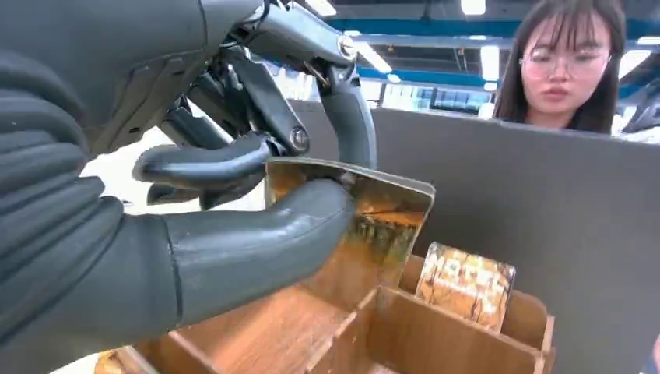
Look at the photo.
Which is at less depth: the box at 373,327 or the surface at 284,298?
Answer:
the box at 373,327
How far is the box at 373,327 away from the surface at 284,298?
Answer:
about 83mm
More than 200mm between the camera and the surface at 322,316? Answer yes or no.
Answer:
yes
